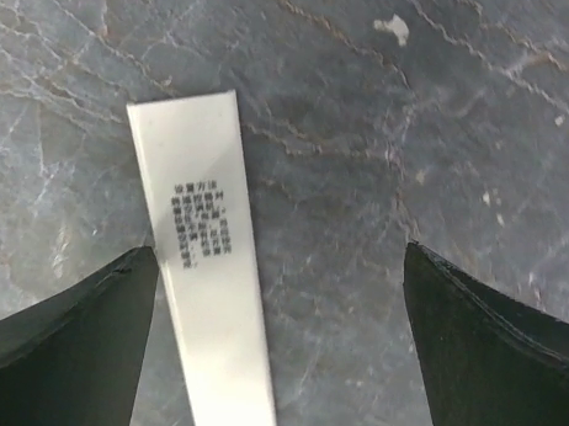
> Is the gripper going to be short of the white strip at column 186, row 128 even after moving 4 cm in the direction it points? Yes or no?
No.
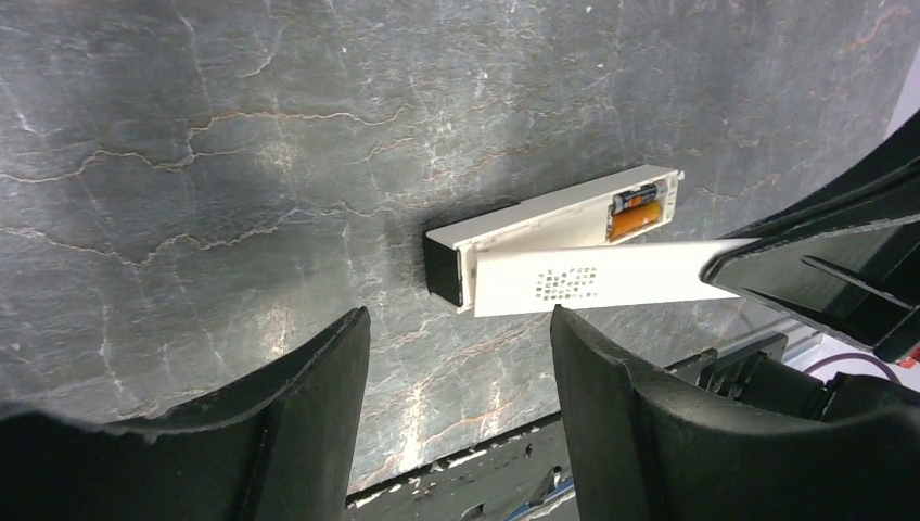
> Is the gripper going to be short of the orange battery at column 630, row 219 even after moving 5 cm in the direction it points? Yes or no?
Yes.
